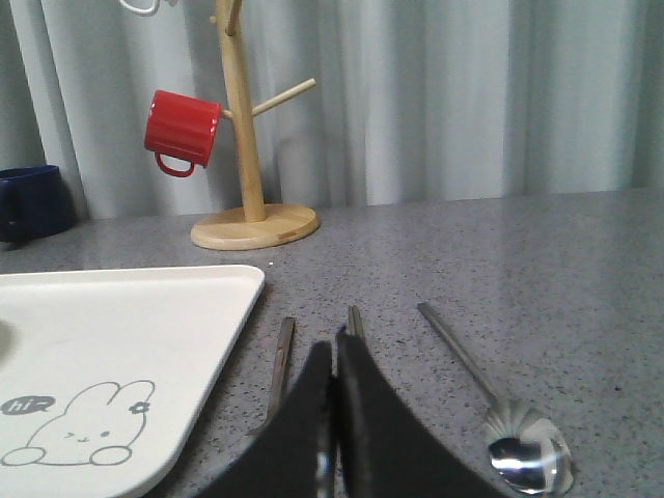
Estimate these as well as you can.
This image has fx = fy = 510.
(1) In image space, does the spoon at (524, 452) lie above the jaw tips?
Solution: No.
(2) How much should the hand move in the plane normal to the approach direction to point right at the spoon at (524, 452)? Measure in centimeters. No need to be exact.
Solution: It's 9 cm right and 10 cm down.
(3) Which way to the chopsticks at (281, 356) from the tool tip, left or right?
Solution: Left, as far as I can tell.
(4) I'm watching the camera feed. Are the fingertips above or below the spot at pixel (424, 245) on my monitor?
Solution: The fingertips appear below the spot at pixel (424, 245) in the photo.
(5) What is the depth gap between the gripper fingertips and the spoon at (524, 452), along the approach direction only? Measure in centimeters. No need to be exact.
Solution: 9 cm along the approach axis.
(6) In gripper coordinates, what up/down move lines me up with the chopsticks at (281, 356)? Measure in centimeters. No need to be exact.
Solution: It's 12 cm down in the gripper's frame.
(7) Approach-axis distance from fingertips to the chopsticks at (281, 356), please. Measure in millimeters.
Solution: 187 mm forward.
